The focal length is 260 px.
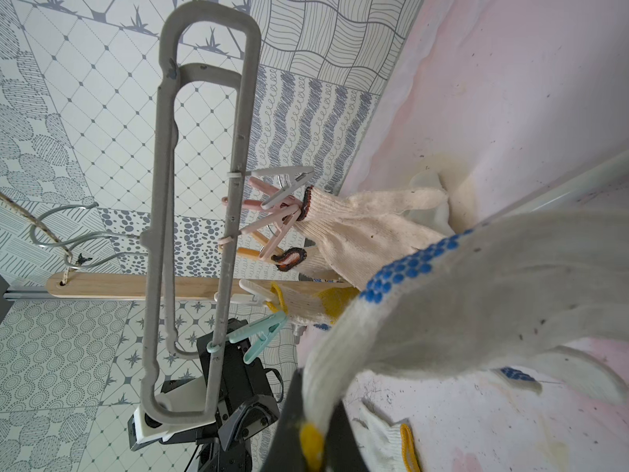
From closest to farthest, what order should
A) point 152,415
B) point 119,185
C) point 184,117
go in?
point 152,415 → point 184,117 → point 119,185

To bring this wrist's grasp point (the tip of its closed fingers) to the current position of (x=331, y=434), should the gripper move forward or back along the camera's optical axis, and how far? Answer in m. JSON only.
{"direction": "back", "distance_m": 0.031}

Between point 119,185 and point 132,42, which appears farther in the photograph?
point 119,185

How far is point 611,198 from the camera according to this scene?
0.194m

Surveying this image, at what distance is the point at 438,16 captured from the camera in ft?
1.243

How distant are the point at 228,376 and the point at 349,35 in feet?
1.761

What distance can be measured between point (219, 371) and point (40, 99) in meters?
0.576

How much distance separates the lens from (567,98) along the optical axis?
225mm

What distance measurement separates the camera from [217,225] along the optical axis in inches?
30.33

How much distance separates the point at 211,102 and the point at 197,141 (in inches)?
3.63

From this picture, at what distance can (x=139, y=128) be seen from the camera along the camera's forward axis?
53.3 cm

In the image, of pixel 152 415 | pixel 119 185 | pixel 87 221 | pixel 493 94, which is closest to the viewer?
pixel 152 415

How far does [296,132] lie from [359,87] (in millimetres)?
155

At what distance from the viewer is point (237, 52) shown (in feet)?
1.496

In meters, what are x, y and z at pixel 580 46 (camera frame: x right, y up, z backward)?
(0.218, 0.145, -0.219)

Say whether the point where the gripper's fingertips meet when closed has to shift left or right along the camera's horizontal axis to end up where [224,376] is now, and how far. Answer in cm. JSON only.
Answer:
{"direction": "left", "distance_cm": 10.8}

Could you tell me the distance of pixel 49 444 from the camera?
2.221 feet

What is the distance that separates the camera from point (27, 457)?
25.66 inches

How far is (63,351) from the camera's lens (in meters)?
0.799

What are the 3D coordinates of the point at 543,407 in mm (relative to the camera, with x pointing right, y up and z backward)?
(192, -134, -229)

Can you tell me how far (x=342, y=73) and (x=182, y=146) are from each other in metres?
0.367

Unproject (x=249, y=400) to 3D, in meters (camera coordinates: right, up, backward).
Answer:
(-0.065, -0.151, -0.262)

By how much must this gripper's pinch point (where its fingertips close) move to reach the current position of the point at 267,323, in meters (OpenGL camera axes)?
(-0.050, -0.039, -0.192)

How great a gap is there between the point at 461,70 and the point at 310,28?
0.263 m

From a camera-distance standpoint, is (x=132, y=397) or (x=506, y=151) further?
(x=132, y=397)

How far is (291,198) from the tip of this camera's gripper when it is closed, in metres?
0.190

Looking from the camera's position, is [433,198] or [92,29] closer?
[433,198]
